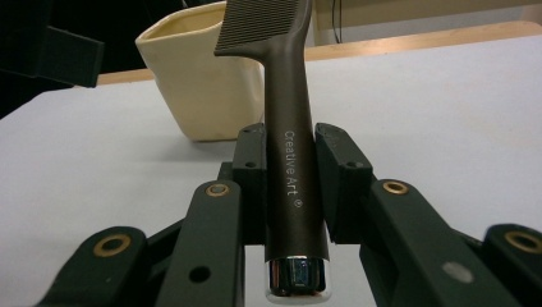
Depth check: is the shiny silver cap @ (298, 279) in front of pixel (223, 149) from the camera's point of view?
Yep
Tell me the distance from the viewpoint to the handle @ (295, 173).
3.3 inches
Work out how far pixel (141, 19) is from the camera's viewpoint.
41.1 inches
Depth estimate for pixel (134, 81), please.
20.5 inches
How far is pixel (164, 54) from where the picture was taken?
8.7 inches
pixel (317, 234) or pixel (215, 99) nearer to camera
Pixel (317, 234)
